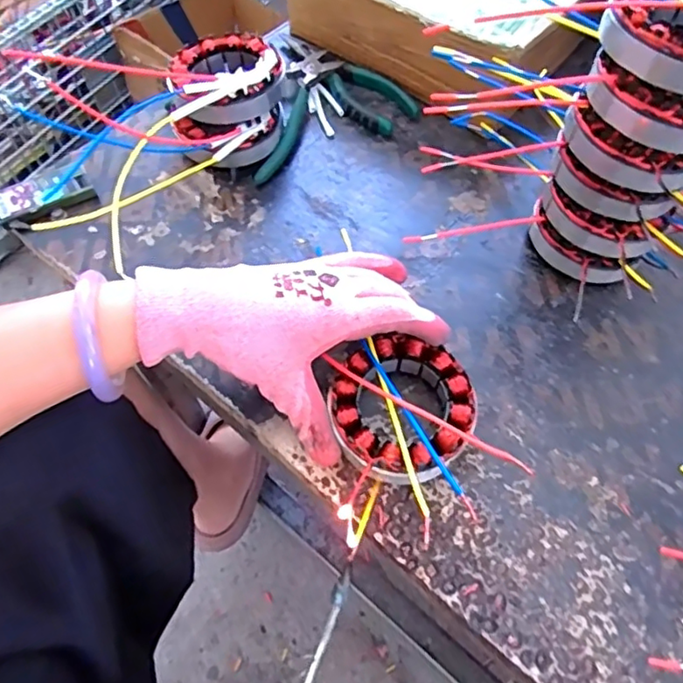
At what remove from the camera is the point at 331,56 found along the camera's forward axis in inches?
20.43

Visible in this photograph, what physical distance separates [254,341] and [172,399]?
395mm

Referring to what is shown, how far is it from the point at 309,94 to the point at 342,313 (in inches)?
10.51

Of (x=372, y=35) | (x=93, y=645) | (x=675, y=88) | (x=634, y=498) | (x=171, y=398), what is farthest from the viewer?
(x=171, y=398)

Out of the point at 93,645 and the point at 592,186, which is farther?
the point at 93,645

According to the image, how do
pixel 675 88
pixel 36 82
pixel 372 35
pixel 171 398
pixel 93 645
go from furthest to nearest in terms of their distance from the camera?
1. pixel 36 82
2. pixel 171 398
3. pixel 372 35
4. pixel 93 645
5. pixel 675 88

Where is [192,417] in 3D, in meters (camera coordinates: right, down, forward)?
(-0.176, 0.088, 0.735)

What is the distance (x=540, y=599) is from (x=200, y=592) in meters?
0.64

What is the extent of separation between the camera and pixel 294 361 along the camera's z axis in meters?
0.33

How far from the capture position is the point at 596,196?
0.36m

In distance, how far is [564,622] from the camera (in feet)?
1.06

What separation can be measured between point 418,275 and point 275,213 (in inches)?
4.78

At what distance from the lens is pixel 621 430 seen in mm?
372

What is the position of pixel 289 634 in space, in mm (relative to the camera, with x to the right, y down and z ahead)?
(-65, 384, 835)

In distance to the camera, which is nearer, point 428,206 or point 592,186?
point 592,186

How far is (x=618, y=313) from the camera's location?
1.356 feet

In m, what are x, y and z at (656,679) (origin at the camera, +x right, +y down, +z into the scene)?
(0.161, 0.172, 0.310)

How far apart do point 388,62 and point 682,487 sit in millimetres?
403

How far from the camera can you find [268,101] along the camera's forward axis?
432 millimetres

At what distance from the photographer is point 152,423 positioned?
452 millimetres

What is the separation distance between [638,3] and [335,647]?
0.79 meters

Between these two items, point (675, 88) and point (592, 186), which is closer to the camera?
point (675, 88)

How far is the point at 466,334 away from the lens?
16.09 inches
